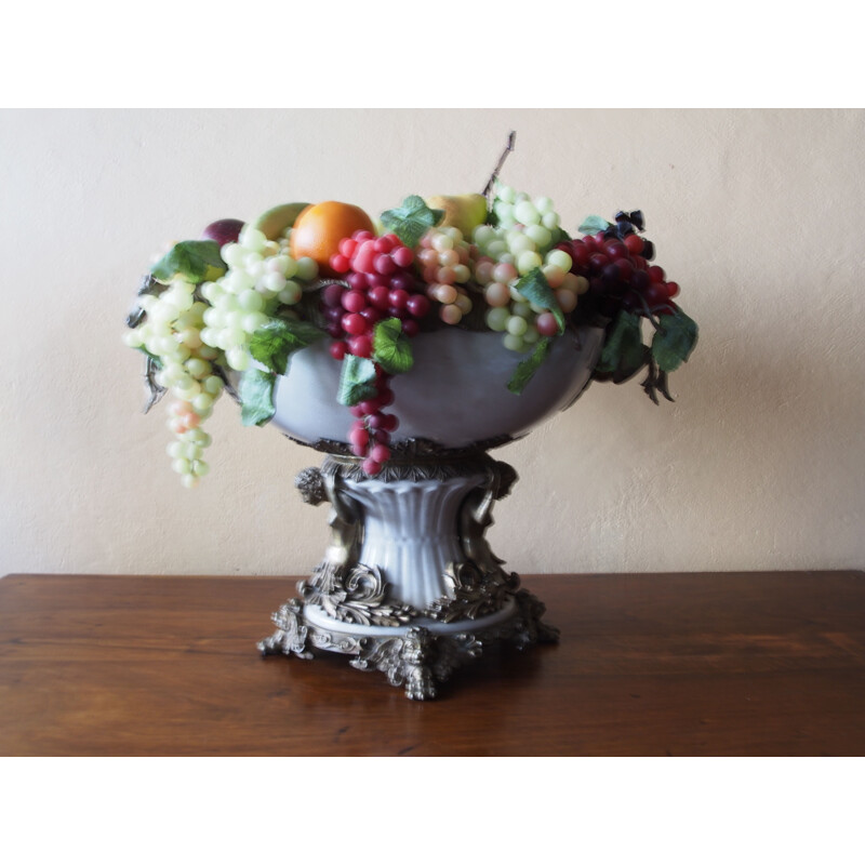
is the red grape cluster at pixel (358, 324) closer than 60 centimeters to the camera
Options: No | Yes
No
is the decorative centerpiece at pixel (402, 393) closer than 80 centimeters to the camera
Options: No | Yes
No
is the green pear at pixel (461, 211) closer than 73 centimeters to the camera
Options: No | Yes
No
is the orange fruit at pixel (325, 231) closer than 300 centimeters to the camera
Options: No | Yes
Yes
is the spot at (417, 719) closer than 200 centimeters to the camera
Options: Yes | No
Yes
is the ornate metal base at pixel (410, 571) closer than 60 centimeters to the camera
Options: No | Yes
No
